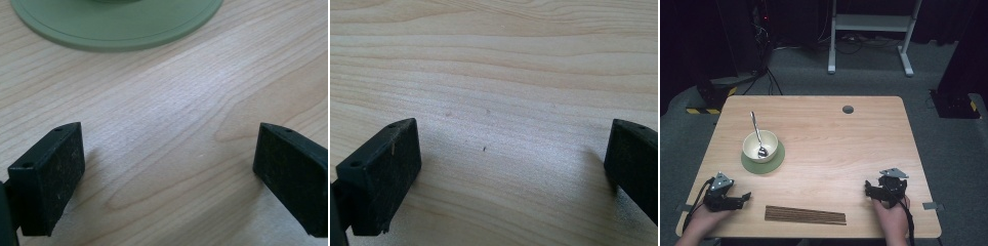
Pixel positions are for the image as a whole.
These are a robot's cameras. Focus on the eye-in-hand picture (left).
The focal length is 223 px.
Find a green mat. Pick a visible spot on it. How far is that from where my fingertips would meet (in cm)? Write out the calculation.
Where the fingertips would meet: at (166, 136), depth ≈ 11.2 cm
Green mat: at (119, 26), depth ≈ 13.6 cm
Forward = object depth − fingertip depth = 13.6 − 11.2 = 2.4 cm
Right of the fingertips ≈ -2.7 cm
Down from the fingertips ≈ -6.6 cm
Straight-line distance = √(forward² + right² + down²) = √(2.4² + (-2.7)² + (-6.6)²) = 7.5 cm
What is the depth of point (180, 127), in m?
0.111
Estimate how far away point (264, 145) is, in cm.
8.4
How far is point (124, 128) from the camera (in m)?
0.111
